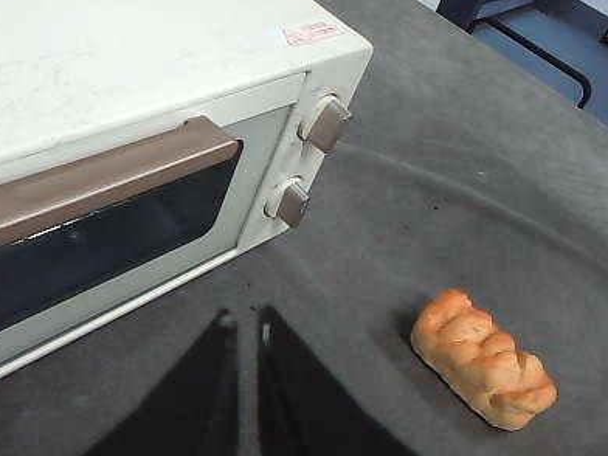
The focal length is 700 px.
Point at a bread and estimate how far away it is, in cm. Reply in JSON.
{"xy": [483, 359], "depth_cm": 49.9}
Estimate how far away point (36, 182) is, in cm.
29.7
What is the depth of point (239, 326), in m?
0.516
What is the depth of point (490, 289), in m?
0.626
